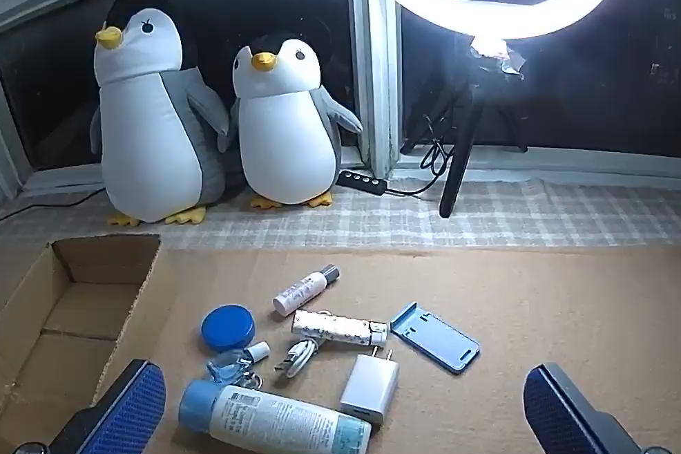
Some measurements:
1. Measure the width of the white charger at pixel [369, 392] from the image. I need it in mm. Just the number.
36
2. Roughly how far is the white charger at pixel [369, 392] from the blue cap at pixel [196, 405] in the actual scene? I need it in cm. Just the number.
13.1
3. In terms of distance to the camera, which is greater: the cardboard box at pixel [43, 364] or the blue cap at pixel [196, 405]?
cardboard box
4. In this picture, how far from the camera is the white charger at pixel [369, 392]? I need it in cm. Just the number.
30.3
